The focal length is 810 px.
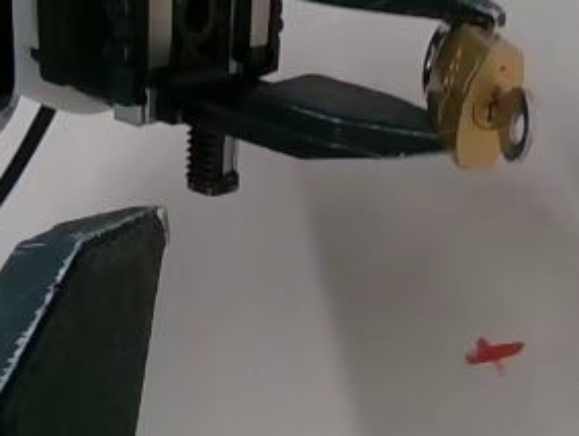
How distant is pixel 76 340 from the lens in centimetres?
7.3

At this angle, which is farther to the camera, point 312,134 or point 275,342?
point 275,342

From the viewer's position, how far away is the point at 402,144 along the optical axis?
17.4 centimetres

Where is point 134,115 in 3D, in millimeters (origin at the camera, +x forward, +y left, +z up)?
(183, 34, 23)

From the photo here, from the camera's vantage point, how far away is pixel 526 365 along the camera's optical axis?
214 mm

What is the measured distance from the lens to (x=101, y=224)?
3.53 inches

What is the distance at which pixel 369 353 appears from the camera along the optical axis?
246 mm

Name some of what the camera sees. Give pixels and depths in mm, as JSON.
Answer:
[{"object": "padlock", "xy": [477, 99], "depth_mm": 164}]

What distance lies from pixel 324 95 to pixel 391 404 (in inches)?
3.69

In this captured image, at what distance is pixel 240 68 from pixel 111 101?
35mm

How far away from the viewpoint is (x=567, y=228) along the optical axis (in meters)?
0.23

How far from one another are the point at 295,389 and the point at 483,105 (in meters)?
0.12

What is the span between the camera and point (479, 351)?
8.84 inches

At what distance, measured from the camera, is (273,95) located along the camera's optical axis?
193 mm

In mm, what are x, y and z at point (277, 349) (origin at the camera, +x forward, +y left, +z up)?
(268, 4, -43)

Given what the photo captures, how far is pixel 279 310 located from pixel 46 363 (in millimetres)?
211

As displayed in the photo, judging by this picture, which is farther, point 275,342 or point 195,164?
point 275,342
